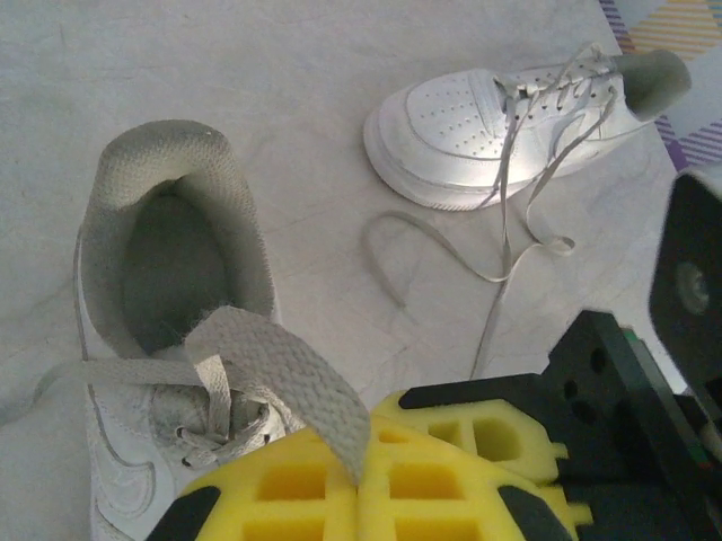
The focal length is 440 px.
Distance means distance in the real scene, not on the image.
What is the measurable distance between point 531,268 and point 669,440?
0.31m

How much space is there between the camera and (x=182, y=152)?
0.16 meters

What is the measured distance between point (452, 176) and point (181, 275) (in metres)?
0.20

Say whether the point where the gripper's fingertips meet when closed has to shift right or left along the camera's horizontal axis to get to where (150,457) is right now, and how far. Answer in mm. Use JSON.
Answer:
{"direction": "left", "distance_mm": 72}

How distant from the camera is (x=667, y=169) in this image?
547mm

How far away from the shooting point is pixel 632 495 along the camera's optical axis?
88 mm

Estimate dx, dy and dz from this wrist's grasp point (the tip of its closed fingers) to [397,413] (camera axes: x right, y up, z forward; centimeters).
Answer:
(1.0, 0.0, 1.8)

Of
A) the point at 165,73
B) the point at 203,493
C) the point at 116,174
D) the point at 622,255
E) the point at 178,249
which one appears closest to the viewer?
the point at 203,493

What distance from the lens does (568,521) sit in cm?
8.7

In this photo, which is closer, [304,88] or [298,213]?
[298,213]

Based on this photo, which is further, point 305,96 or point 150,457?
point 305,96

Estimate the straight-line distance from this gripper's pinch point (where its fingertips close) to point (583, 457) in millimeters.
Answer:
51

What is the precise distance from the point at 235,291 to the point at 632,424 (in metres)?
0.15

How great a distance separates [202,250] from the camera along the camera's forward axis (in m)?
0.21

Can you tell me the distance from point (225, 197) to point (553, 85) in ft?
0.87

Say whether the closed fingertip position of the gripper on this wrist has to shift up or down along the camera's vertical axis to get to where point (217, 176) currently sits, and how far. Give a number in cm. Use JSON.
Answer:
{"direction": "up", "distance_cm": 7.2}

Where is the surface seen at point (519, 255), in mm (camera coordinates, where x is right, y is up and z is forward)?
(144, 15, 386)

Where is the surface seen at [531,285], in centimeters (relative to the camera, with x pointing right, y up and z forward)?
(15.4, -1.2, 38.3)

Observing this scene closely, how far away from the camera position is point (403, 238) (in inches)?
13.17

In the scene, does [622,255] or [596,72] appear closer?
[596,72]

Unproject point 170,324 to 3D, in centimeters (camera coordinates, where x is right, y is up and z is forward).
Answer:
(-8.8, -2.5, 21.2)

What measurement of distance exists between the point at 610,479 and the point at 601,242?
1.339 ft

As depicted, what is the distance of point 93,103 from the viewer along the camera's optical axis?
25.9 cm

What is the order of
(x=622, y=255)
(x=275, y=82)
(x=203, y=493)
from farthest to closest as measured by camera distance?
(x=622, y=255), (x=275, y=82), (x=203, y=493)

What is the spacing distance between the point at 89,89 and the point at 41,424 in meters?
0.19

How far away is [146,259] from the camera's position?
209mm

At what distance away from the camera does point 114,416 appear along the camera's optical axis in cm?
15.6
